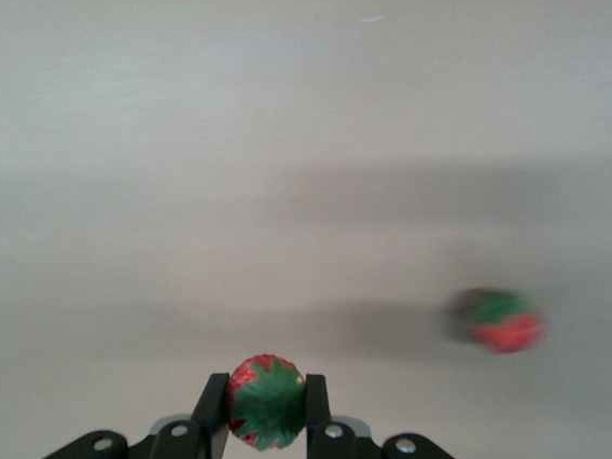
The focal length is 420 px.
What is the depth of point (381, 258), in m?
0.235
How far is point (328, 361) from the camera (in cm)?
25.5
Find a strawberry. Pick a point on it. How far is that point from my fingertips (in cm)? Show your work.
Where the fingertips would meet: pixel (269, 399), depth ≈ 16.4 cm
Strawberry: pixel (266, 385), depth ≈ 13.7 cm
Ahead = object depth − fingertip depth = 13.7 − 16.4 = -2.7 cm
Right of the fingertips ≈ 0.1 cm
Down from the fingertips ≈ -1.4 cm
Straight-line distance = √(ahead² + right² + down²) = √((-2.7)² + 0.1² + (-1.4)²) = 3.0 cm
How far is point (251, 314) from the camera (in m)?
0.251
